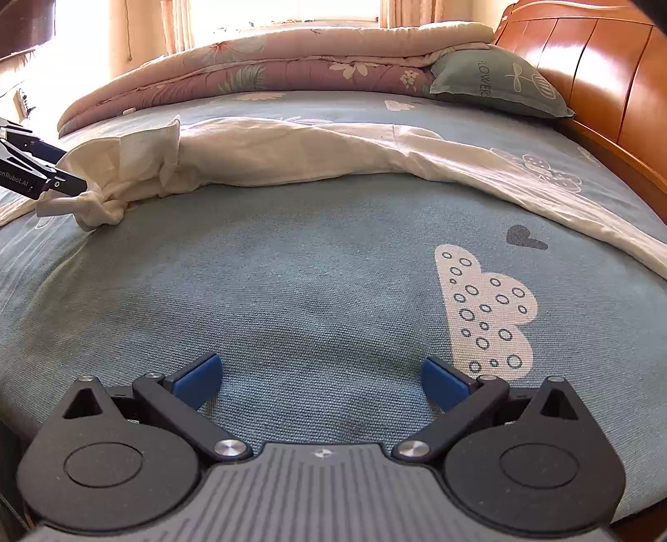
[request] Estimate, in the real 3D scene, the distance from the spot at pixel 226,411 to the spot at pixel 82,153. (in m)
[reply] approximately 0.288 m
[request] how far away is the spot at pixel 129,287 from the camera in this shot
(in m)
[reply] approximately 0.191 m
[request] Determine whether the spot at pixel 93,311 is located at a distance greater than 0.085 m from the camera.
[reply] yes
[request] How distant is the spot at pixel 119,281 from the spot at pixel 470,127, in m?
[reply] approximately 0.626 m
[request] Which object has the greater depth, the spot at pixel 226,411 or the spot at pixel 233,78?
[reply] the spot at pixel 233,78
